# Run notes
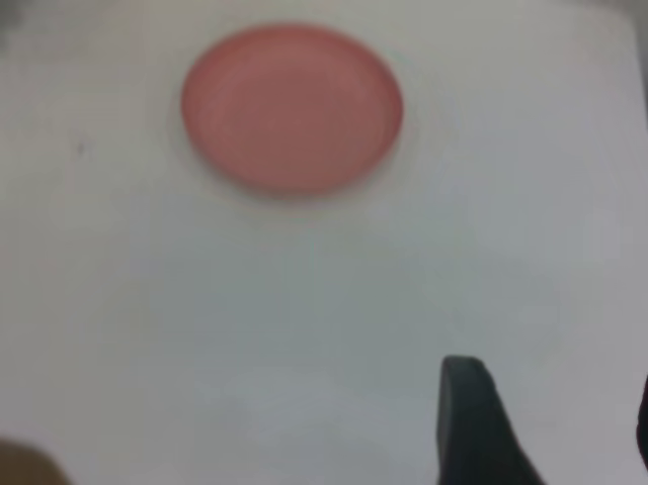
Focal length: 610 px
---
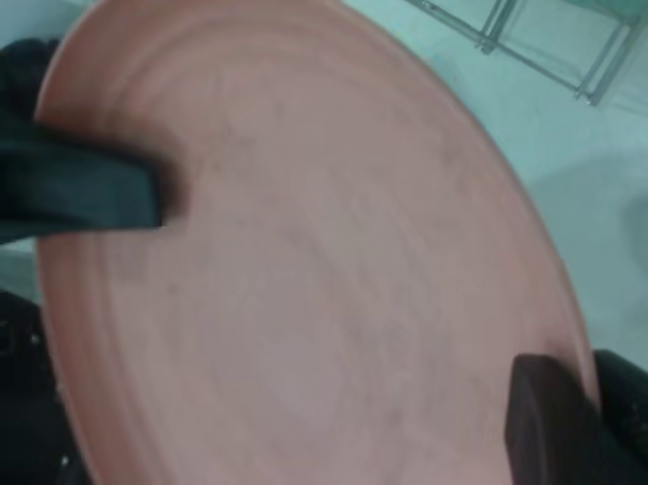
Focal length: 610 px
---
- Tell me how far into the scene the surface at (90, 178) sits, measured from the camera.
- Close to 189mm.
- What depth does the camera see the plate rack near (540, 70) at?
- Maybe 316mm.
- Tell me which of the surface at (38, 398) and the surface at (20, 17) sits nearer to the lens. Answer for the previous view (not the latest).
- It's the surface at (38, 398).
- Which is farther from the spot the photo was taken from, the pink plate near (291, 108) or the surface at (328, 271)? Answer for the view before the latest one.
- The pink plate near (291, 108) is farther.
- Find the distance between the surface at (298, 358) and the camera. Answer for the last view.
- The camera is 174mm from the surface at (298, 358).
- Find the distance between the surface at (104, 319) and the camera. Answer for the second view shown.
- Estimated at 219mm.
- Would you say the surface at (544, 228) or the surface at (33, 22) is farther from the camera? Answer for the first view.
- It's the surface at (33, 22).
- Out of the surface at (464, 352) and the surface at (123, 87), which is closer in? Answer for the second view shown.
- Pretty sure it's the surface at (464, 352).
